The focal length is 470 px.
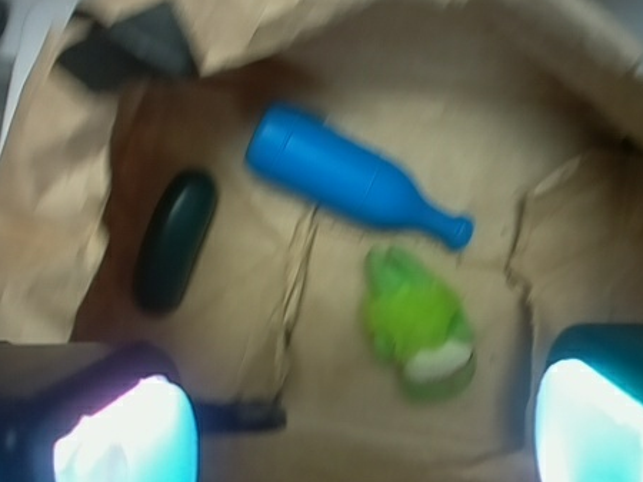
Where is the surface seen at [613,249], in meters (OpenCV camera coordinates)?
(0.143, 0.005, 0.222)

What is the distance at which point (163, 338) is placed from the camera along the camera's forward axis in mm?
238

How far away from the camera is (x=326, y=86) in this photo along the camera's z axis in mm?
227

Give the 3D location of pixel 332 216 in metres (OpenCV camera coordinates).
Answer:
(0.005, -0.012, 0.232)

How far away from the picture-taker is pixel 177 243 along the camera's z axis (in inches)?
8.72

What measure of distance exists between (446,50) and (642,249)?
0.133m

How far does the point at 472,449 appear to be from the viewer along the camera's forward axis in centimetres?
23.2

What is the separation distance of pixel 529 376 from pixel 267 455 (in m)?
0.134

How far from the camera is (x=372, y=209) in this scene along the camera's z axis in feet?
0.687

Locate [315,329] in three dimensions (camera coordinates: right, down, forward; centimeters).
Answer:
(-0.3, 4.4, 23.5)

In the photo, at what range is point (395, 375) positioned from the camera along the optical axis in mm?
234

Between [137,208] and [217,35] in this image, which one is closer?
[217,35]

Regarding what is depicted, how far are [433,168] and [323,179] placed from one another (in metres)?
0.060

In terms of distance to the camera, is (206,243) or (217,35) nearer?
(217,35)

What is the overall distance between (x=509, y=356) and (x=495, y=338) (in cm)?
1.2

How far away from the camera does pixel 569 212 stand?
22.3cm

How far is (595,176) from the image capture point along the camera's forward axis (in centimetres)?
21.8

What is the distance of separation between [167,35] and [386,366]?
0.577 ft

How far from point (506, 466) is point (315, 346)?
10.8 centimetres

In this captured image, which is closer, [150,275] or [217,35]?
[217,35]

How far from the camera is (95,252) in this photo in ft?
0.466
